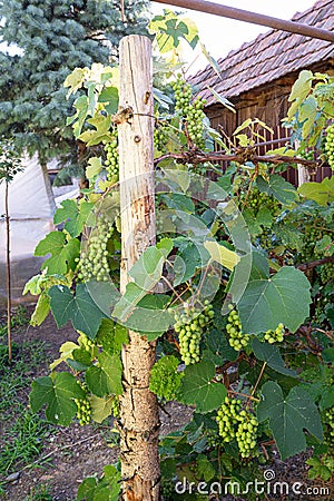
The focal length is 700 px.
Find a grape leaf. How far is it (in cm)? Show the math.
Position in the image: (290, 418)
Endpoints: (268, 381), (305, 448)
Apparent size = √((305 − 268)² + (448 − 381)²) = 77 px
Physical size ≈ 15.5 cm
Depth = focal length × physical size ÷ apparent size = 700 × 15.5 ÷ 77 = 140.9 cm
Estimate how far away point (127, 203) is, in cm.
143.9
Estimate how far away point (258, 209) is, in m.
1.629
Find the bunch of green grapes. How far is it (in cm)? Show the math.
Position in the image: (189, 111)
Endpoints: (178, 76), (203, 148)
Apparent size = √((203 − 178)² + (148 − 76)²) = 76 px
Physical size ≈ 16.9 cm
Depth = focal length × physical size ÷ apparent size = 700 × 16.9 ÷ 76 = 155.7 cm
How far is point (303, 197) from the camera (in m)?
1.822
